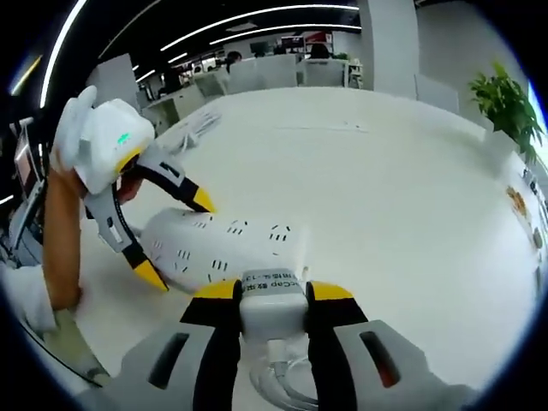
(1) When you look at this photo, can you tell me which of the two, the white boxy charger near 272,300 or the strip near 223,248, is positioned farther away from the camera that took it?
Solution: the strip
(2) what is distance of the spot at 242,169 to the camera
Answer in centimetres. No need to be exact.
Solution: 30 cm
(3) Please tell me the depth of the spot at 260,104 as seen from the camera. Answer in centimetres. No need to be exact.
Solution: 60 cm
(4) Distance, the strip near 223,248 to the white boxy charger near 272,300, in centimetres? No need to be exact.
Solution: 10 cm
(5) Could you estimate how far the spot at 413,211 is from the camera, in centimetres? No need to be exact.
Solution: 19 cm
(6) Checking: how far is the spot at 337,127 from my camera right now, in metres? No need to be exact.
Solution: 0.38 m
